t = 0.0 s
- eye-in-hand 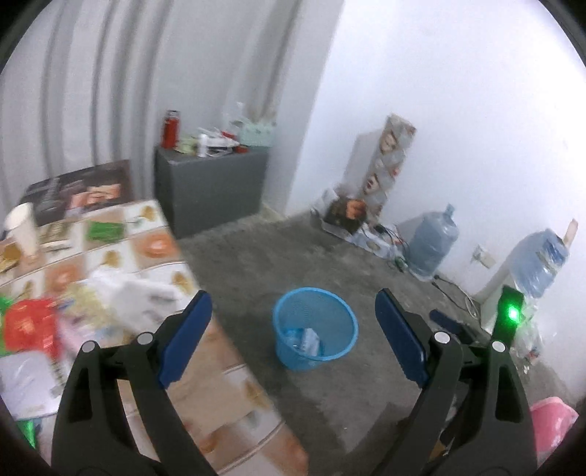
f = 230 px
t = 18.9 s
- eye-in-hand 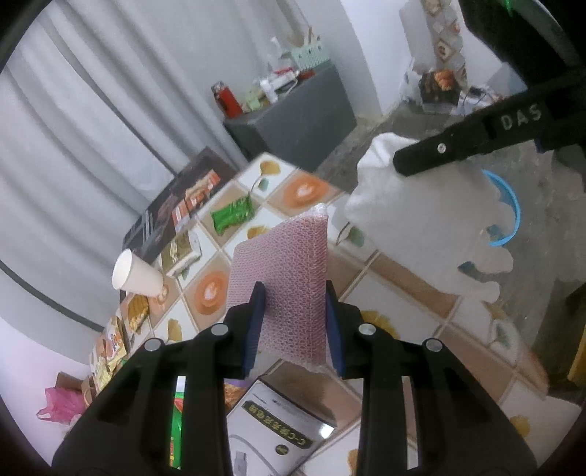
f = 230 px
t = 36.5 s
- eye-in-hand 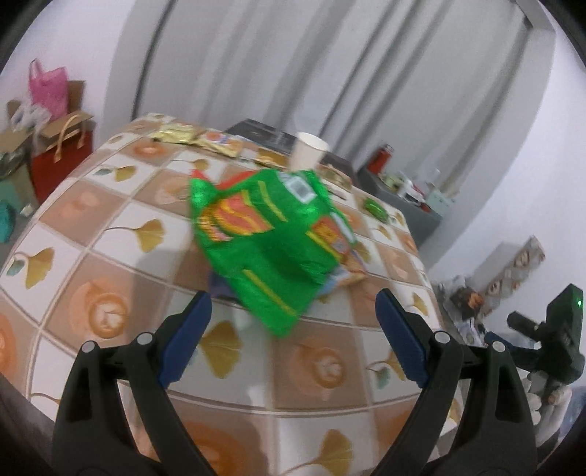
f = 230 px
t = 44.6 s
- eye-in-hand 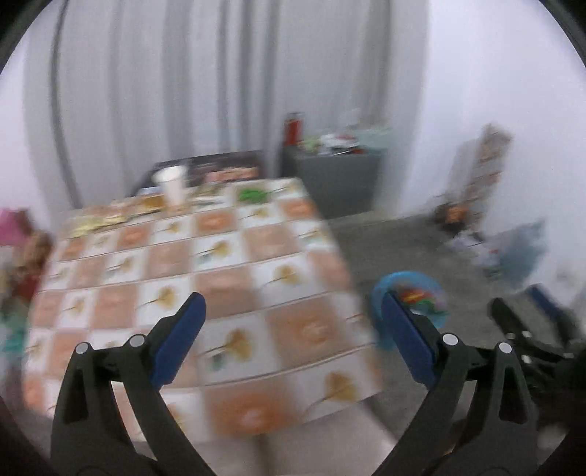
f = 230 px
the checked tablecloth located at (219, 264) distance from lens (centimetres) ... 37.8
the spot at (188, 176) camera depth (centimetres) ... 80.2
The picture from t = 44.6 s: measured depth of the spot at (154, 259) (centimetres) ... 37.1
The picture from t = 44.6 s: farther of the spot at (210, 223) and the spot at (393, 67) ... spot at (393, 67)
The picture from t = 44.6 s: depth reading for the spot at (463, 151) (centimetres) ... 124.0
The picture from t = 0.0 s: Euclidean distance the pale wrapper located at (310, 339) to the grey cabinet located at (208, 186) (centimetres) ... 79.3
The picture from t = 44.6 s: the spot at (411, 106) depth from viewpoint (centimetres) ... 103.0
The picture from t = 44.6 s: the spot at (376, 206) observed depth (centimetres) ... 153.4
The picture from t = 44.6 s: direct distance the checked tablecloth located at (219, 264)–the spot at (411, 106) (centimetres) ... 131.5
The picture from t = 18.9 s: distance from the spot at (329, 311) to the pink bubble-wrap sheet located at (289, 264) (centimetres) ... 3.5
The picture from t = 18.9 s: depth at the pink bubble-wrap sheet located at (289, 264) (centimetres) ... 11.8
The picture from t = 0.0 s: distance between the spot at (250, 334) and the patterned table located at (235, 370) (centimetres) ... 54.8
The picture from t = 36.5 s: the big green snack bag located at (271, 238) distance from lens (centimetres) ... 24.7
